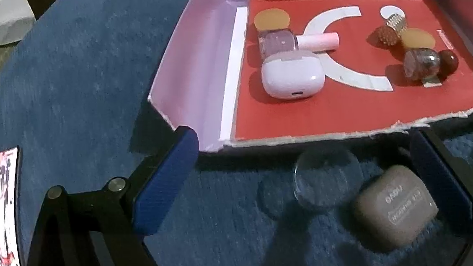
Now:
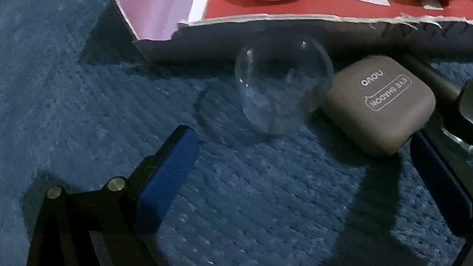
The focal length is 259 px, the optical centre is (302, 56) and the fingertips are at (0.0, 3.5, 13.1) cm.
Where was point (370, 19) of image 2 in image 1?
[370, 132]
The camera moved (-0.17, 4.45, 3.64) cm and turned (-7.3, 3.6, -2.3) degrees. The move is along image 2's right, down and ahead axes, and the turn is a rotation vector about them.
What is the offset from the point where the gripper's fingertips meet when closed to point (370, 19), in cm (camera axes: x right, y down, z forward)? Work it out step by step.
Match in image 1: (370, 132)
Lens distortion: small
With the camera's turn undone = (370, 132) rotated by (7.3, -3.6, 2.3) degrees = (349, 99)
Disparity in y = 99 - 19 = 80 px
Pixels from centre = 99 - 56 = 43 px
Depth = (focal length * move down - pixels from centre * move ahead) / disparity = (259 * 4.45 - 43 * 3.64) / 80 = (1152.55 - 156.52) / 80 = 996.03 / 80 = 12.5 cm
Right of the camera = (x - centre x) * depth / focal length = (370 - 302) * 12.5 / 259 = 3.3 cm
Down from the camera = (y - centre y) * depth / focal length = (19 - 56) * 12.5 / 259 = -1.8 cm
From the fingertips = (right, down, depth) - fingertips = (3.3, -1.8, 12.5) - (0.0, 3.5, 13.1) = (3.3, -5.3, -0.6) cm
Between the fingers? no
